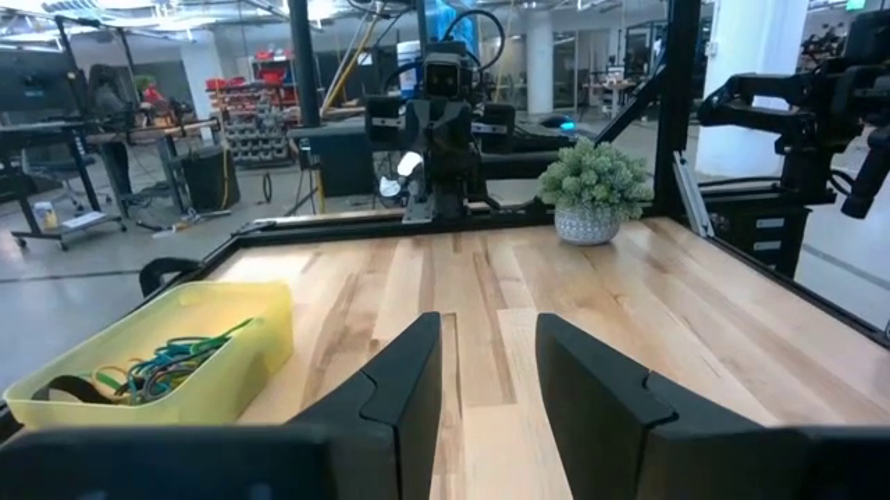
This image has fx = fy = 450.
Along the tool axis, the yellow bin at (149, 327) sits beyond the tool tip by 206 mm.
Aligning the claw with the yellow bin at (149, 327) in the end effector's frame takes 241 mm left and 114 mm down.
